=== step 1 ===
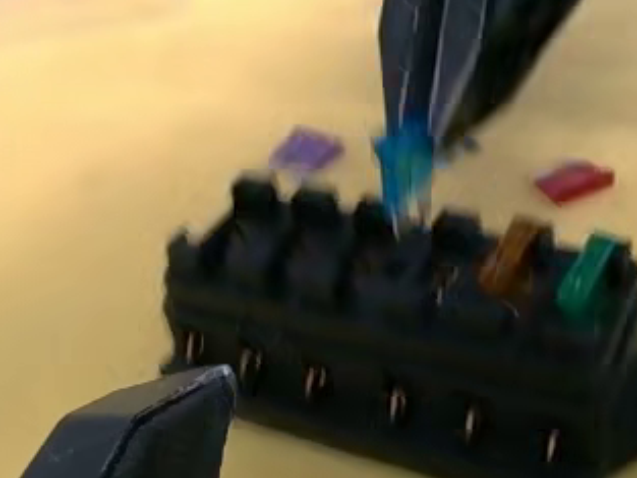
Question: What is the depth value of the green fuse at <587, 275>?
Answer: 13.8 cm

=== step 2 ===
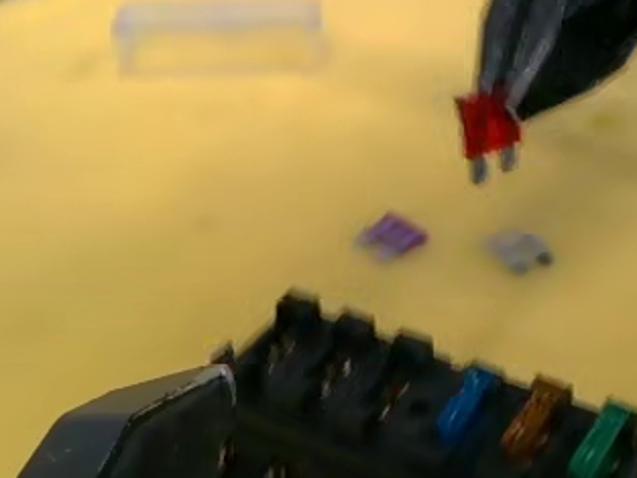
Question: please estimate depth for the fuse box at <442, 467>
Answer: 14.7 cm

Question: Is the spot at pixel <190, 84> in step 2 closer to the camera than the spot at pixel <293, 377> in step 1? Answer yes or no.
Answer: no

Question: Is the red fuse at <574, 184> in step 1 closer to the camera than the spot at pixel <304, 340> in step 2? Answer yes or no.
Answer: no

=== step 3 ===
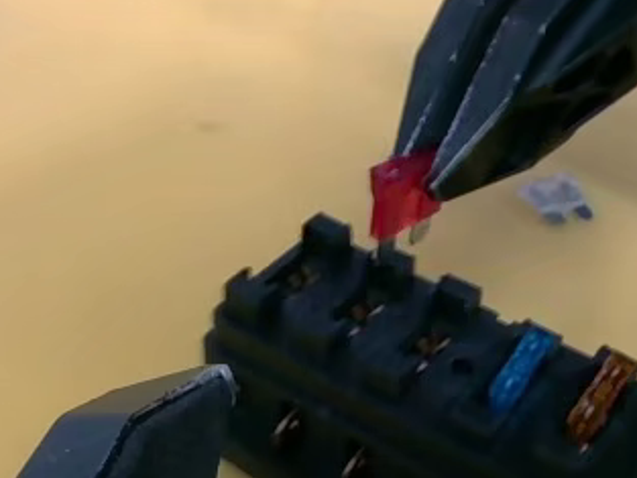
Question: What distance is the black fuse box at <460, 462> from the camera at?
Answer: 12.9 cm

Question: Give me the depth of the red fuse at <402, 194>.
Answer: 13.6 cm

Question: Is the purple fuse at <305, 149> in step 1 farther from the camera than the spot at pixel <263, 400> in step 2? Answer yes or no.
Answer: yes

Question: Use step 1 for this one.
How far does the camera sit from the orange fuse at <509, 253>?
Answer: 14.6 cm

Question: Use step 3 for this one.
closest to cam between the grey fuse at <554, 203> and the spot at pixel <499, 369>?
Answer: the spot at pixel <499, 369>

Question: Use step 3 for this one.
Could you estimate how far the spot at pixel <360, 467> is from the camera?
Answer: 14.3 cm

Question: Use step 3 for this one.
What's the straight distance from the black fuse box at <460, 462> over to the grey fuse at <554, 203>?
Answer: 12.9 cm

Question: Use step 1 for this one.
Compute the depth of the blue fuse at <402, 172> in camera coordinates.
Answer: 14.4 cm

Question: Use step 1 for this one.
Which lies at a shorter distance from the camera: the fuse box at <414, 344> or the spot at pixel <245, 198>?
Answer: the fuse box at <414, 344>

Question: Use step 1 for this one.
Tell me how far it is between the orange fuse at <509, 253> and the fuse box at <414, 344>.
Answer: 2.5 cm

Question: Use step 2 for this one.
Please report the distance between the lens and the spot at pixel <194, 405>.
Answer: 9.1 cm

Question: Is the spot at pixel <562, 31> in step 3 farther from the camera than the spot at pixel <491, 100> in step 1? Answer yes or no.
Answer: no

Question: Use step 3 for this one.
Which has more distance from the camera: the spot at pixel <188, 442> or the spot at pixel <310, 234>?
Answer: the spot at pixel <310, 234>

